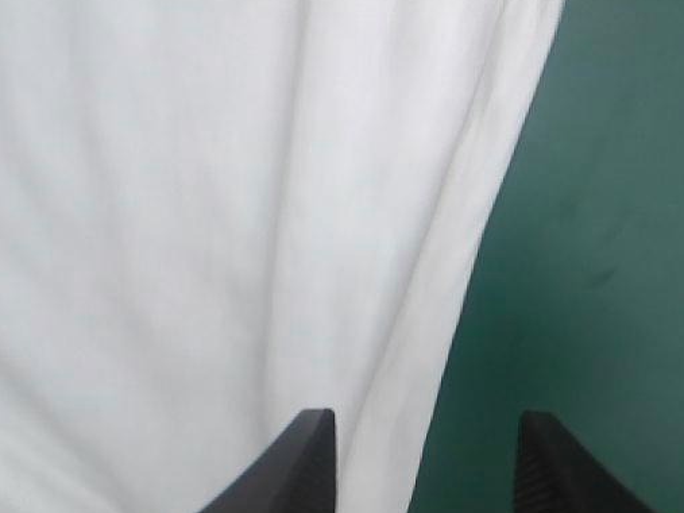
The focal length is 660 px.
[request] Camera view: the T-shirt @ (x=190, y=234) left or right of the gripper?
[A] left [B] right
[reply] [A] left
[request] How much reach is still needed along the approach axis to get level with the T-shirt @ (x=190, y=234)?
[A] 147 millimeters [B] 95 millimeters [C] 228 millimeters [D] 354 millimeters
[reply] [B] 95 millimeters
